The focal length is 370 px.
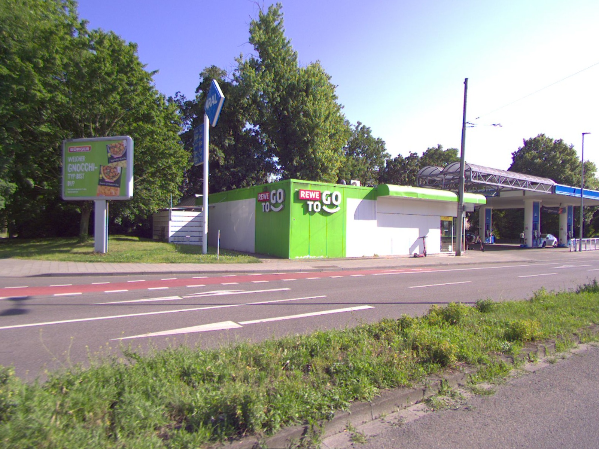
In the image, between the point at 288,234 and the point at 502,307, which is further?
the point at 288,234

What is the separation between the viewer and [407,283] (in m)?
10.6

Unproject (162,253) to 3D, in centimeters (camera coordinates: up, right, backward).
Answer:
(-127, -622, -1634)

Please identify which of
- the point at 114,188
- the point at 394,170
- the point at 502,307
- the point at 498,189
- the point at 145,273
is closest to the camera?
the point at 502,307

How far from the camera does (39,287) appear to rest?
891cm

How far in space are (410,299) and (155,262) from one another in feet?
33.7

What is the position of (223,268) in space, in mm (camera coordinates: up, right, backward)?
(-1581, -2880, -13760)

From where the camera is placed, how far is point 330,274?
507 inches

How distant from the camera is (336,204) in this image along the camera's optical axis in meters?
19.6

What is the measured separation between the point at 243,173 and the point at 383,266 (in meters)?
24.4

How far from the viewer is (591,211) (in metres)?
70.7

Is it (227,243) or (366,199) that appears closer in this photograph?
(366,199)

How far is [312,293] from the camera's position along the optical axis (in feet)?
27.8

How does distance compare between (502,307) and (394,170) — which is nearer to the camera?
(502,307)

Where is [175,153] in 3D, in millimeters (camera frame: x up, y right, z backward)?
(3946, -7217, -21088)

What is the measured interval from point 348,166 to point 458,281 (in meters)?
43.5

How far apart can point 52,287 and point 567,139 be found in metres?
72.5

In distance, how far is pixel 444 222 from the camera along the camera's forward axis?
83.7ft

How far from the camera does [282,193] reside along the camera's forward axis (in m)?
18.3

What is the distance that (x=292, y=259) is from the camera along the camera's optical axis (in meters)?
17.3

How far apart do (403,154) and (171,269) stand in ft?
173

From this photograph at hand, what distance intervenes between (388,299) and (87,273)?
33.6ft

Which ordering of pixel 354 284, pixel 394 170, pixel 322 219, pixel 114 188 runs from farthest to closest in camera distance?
pixel 394 170, pixel 322 219, pixel 114 188, pixel 354 284
